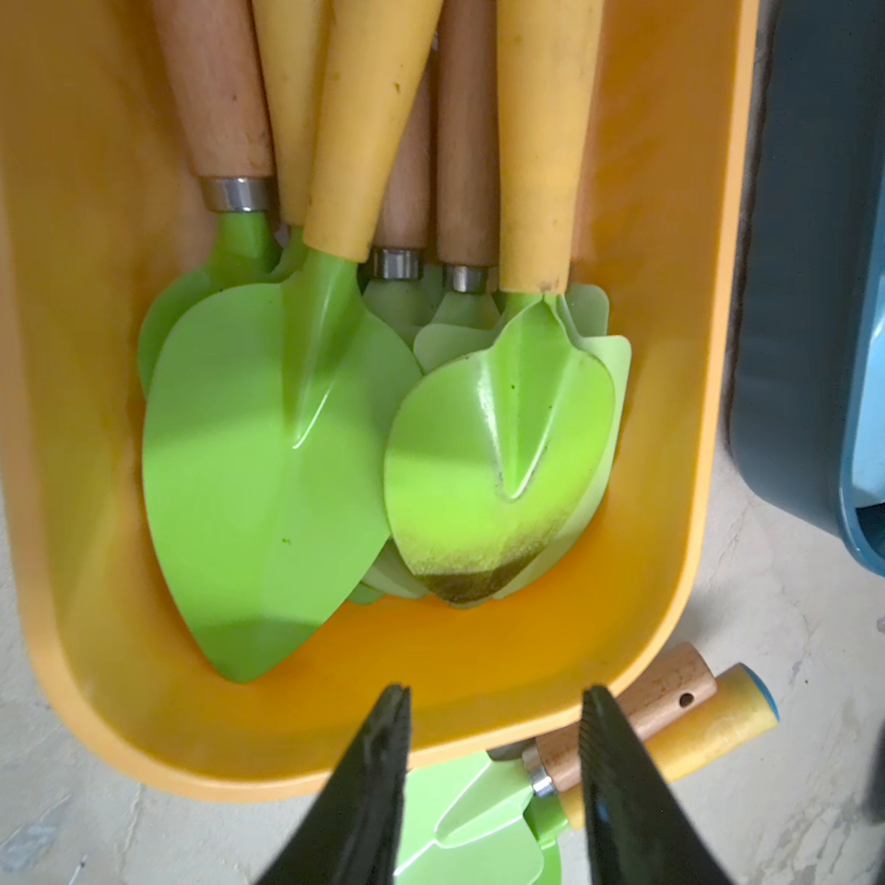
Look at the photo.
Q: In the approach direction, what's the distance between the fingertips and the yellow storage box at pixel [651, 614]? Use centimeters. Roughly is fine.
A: 5 cm.
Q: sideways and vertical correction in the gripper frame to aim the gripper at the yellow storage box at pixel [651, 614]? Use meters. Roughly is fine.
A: Right: 0.04 m, down: 0.03 m.
